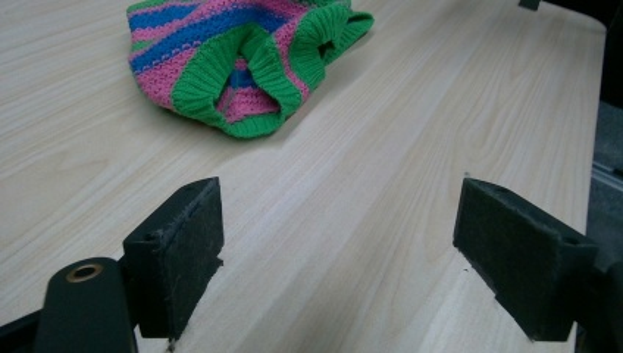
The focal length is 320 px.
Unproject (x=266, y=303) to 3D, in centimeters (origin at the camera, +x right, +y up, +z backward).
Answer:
(-1.9, -5.4, -13.6)

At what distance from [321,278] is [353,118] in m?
0.112

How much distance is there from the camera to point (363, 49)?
0.268m

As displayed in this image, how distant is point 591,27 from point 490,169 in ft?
0.941

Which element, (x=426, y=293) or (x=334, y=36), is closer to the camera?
(x=426, y=293)

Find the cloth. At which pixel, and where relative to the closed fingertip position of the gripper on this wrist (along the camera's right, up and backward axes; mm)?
[243,56], offset (-55, 88, -99)

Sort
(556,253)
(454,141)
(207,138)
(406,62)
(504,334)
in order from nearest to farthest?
(556,253)
(504,334)
(207,138)
(454,141)
(406,62)

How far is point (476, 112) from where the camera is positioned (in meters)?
0.232

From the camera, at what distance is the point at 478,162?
20.1 centimetres

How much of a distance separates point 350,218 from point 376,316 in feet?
0.161

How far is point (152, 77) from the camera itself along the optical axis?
0.577 feet

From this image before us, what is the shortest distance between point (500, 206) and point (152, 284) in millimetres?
80

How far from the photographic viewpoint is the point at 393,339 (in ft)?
0.437

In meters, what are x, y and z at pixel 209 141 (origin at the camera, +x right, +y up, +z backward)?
(-0.060, 0.021, -0.188)

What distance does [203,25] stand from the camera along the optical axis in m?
0.181

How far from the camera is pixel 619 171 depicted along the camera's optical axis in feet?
3.685

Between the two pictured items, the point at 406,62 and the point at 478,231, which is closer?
the point at 478,231

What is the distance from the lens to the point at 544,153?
0.213 metres
